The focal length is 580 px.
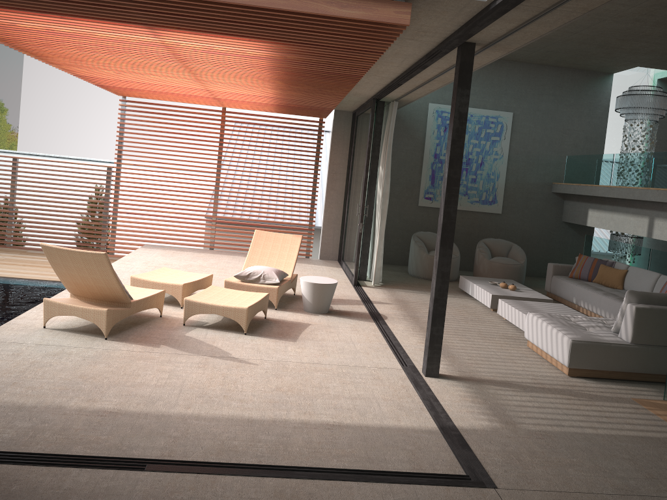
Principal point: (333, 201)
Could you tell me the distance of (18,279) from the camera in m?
8.54

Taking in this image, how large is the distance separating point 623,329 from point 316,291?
10.9 feet

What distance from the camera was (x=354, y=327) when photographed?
6570 mm

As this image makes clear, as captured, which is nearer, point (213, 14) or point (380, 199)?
point (213, 14)

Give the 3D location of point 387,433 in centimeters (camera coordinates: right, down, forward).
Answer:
(37, 158, 394)

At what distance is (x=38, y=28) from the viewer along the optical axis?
17.2 feet

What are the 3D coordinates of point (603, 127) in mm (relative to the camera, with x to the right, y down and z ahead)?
(5527, -1511, 11783)

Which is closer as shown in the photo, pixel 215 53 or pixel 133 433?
pixel 133 433

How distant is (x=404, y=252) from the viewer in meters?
11.6

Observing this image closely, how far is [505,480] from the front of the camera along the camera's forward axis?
134 inches

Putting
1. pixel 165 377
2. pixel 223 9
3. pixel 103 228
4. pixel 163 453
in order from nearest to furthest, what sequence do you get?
1. pixel 163 453
2. pixel 223 9
3. pixel 165 377
4. pixel 103 228

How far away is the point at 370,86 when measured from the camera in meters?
7.97

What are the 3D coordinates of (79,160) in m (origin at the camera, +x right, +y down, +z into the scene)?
(-8.52, -1.38, 19.28)

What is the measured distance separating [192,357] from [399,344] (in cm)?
216

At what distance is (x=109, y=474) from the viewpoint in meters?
3.06

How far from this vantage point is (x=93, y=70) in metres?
7.78

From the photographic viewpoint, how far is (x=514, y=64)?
454 inches

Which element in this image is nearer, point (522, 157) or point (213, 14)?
point (213, 14)

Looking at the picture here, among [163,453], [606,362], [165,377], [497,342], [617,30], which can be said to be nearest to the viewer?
[163,453]

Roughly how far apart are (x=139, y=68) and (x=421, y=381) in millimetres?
5040

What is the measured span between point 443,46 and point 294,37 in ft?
4.40

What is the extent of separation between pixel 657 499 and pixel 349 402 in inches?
81.4

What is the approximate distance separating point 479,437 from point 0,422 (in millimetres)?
3097
